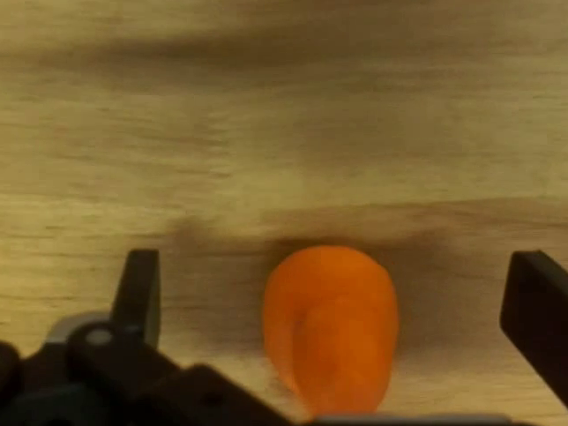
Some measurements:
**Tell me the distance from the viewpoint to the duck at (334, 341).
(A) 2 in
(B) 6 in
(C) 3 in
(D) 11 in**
(B)

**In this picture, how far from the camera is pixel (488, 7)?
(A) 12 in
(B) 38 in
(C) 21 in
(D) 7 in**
(D)

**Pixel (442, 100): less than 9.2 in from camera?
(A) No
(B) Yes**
(B)

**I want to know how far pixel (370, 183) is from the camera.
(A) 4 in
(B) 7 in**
(B)

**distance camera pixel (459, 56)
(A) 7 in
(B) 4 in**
(A)

